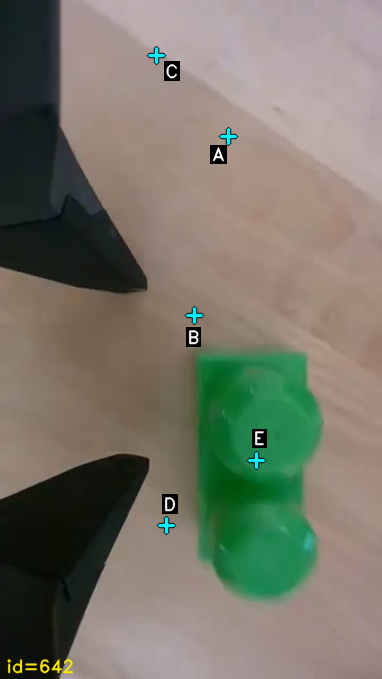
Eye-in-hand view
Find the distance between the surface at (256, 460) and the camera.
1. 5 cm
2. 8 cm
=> 2
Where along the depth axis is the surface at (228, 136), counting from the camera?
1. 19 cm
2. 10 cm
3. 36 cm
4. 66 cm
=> 2
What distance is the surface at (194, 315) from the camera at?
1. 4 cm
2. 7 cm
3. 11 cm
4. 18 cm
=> 3
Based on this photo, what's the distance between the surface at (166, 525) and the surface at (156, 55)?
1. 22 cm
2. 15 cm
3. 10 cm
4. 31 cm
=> 2
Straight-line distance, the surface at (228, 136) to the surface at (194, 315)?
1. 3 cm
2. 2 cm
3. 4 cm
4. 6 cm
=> 4
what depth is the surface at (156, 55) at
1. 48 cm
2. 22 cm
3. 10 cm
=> 3
